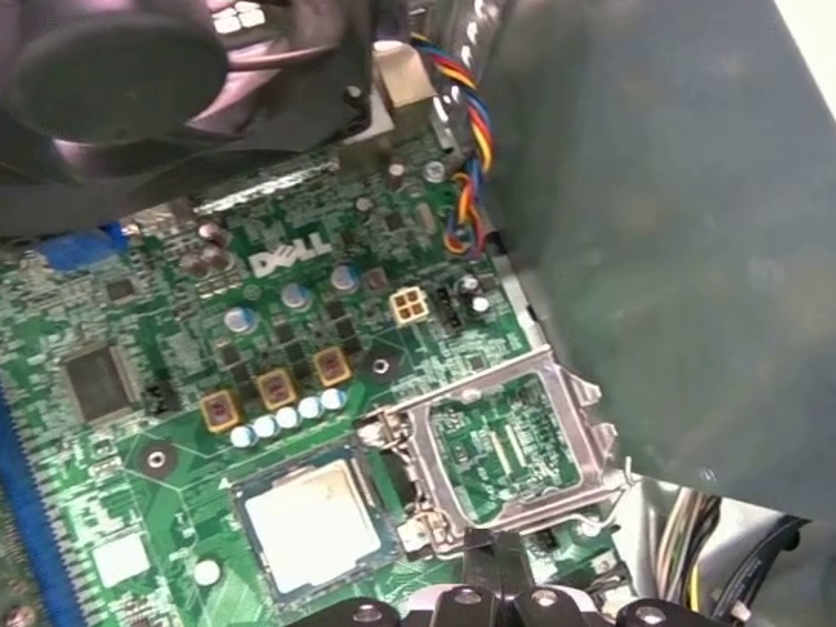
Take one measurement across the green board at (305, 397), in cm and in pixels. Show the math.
True size ≈ 16.0 cm
Opposite edges: (41, 492), (518, 322)
Size in the image = √((518 - 41)² + (492 - 322)²) = 506 px
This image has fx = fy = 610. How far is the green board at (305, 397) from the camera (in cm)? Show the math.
Depth = focal length · true size / size in the image = 610 · 16.0 / 506 = 19.3 cm
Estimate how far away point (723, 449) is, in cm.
13.3
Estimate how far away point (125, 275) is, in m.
0.196
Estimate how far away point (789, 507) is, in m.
0.118
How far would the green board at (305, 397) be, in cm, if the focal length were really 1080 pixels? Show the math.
Depth = focal length · true size / size in the image = 1080 · 16.0 / 506 = 34.2 cm
